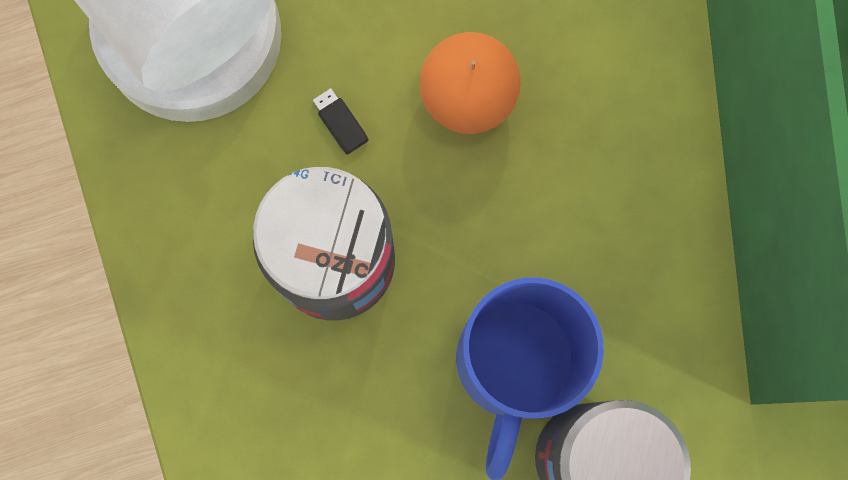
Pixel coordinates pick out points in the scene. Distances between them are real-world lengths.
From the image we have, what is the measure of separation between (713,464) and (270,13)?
392 millimetres

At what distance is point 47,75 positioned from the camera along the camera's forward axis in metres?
1.35

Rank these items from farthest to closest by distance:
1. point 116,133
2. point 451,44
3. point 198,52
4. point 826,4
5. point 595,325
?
point 116,133
point 451,44
point 198,52
point 595,325
point 826,4

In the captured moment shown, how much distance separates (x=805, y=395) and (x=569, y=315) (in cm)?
13.4

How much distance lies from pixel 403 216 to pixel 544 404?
14.7 cm

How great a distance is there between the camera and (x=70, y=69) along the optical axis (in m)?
0.69

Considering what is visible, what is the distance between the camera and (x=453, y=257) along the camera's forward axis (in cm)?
66.6

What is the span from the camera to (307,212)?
0.56 meters

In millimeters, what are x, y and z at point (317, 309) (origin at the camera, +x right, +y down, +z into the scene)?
(-60, 39, 588)

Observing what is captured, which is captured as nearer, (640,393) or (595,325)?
(595,325)

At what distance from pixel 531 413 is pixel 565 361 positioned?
0.354ft

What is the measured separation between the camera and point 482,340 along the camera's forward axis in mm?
653

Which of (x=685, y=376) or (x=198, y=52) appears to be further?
(x=685, y=376)

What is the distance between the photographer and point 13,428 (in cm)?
127.0

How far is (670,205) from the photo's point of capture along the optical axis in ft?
2.21

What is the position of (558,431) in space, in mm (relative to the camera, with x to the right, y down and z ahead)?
(73, 104, 569)

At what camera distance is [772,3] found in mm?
575
